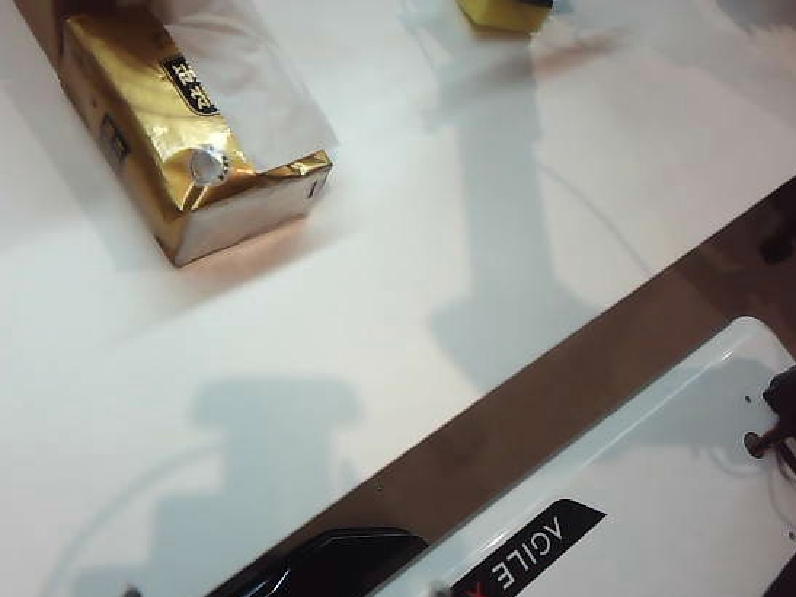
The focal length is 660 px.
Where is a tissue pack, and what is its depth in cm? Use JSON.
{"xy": [131, 83], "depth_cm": 35.6}
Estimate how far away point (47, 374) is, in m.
0.35
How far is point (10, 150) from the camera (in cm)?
38.2
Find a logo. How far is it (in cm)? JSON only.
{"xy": [494, 583], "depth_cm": 39.3}
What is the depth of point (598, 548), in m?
0.43
